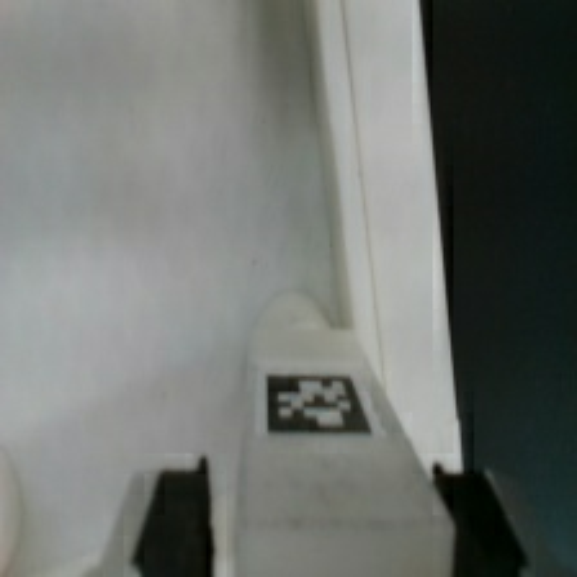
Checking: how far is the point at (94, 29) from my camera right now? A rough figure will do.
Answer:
The point at (94, 29) sits about 5 inches away.
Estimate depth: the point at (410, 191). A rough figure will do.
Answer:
I'd say 5 inches.
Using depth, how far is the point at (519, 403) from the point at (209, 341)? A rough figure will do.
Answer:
About 5 inches apart.
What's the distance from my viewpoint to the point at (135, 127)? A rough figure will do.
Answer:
5 inches, roughly.
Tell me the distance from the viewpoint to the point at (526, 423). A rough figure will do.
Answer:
The point at (526, 423) sits about 6 inches away.
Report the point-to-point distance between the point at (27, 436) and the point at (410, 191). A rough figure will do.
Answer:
Straight line: 5 inches.
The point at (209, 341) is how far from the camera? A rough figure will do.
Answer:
Its depth is about 6 inches.
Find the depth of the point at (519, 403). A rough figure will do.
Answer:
About 6 inches from the camera.
